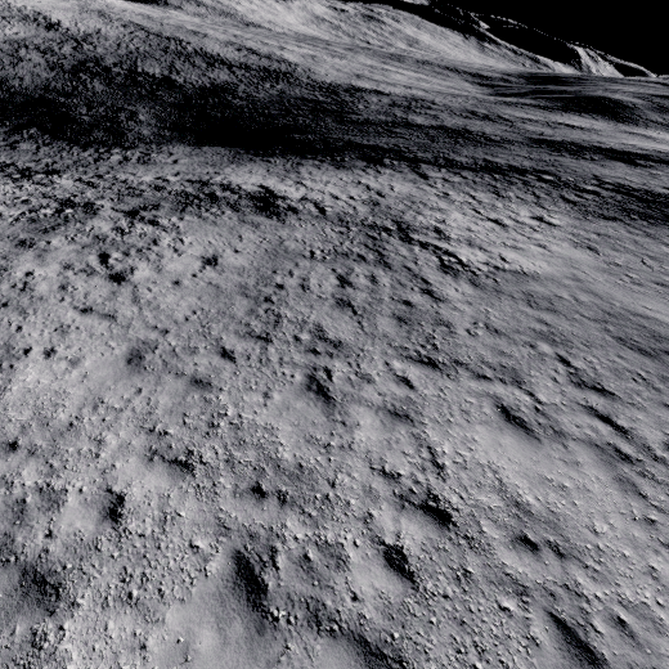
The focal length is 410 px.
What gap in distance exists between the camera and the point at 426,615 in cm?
521

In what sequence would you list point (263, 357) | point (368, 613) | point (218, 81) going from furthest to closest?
point (218, 81), point (263, 357), point (368, 613)

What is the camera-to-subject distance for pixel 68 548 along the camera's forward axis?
18.8 ft

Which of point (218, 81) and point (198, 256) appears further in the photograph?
point (218, 81)

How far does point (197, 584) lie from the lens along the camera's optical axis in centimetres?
541

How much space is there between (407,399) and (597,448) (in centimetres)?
379

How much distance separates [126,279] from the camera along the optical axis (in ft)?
43.2

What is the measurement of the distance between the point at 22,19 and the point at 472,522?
108m

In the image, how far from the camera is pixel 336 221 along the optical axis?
66.2 feet

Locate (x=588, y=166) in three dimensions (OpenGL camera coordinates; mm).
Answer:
(22478, 14875, -34405)

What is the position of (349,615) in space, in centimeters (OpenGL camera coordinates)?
(20, -341, -518)

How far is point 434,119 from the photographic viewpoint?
53483mm

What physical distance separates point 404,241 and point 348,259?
12.0 feet

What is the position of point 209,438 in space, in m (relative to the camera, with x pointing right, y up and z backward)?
(-2.19, -1.81, -7.53)

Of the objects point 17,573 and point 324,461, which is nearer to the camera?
point 17,573

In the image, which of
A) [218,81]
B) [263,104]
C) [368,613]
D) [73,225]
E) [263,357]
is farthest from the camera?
[218,81]

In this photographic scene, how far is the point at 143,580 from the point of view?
17.8 ft

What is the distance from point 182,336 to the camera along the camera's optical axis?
34.2 ft

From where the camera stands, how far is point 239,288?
1308cm

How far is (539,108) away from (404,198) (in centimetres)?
6468

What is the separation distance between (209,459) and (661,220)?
28.4 m

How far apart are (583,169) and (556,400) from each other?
110 ft

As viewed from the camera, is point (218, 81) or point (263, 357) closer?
point (263, 357)
